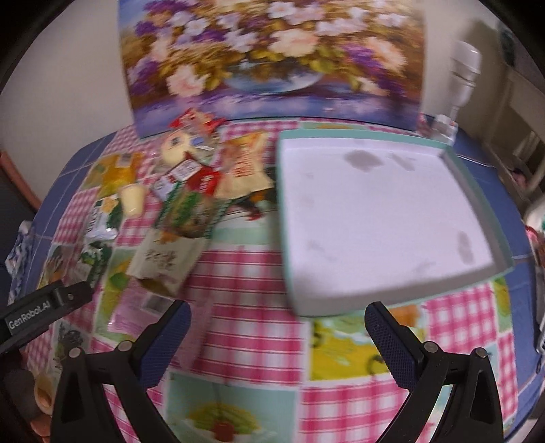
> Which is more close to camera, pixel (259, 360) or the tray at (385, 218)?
That's pixel (259, 360).
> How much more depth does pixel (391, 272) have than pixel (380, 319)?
Just about 9.5 cm.
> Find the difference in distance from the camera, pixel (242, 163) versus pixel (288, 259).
4.8 cm behind.
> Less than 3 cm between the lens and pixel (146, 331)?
No.
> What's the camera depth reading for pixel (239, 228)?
It's 21.8 cm away.
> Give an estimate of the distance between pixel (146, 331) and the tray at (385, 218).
It's about 23.0 cm.
